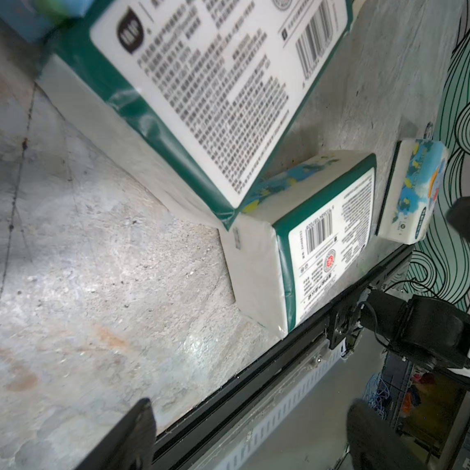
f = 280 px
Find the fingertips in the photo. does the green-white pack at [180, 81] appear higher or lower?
higher
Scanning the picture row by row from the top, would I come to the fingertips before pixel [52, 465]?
yes
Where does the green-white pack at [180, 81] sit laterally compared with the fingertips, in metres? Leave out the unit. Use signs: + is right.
-0.024
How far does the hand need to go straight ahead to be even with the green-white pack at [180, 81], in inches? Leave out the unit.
1.9
